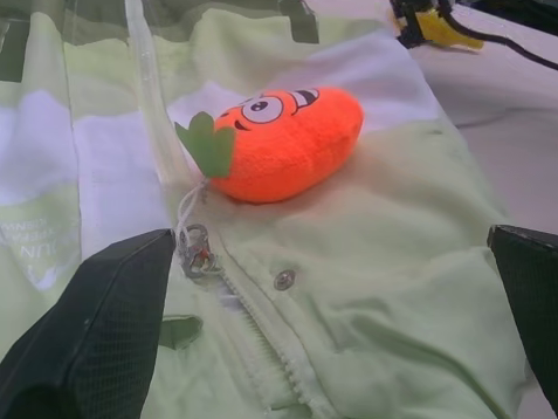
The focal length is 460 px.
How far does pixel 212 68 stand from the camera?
31.3cm

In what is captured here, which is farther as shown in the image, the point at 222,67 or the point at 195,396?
the point at 222,67

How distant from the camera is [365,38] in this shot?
0.986 feet

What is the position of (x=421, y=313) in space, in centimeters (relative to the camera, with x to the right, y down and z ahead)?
(4.9, 3.6, 15.9)

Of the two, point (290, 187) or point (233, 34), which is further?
point (233, 34)

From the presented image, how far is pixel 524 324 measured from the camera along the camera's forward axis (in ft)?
0.280

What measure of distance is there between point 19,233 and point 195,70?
0.168 m

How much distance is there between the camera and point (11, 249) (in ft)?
0.558

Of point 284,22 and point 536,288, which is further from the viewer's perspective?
point 284,22

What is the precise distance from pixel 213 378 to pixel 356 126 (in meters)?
0.133

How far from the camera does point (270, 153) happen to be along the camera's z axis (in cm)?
19.6

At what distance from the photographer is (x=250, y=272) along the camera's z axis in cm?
18.3

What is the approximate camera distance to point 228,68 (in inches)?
12.43

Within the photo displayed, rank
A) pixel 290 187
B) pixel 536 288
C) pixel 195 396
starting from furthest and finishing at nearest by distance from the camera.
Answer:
pixel 290 187, pixel 195 396, pixel 536 288

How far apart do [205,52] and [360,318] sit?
238 mm

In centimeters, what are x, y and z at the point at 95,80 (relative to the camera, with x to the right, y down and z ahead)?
(-10.9, -7.7, 27.4)

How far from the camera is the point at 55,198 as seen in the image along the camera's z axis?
204mm

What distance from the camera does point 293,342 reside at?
0.153 metres

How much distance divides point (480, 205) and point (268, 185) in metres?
0.097

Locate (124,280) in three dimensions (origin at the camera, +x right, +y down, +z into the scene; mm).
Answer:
(-24, 11, 72)

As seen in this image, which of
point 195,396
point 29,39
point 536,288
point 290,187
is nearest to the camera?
point 536,288

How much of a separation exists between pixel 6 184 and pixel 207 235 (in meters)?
0.093
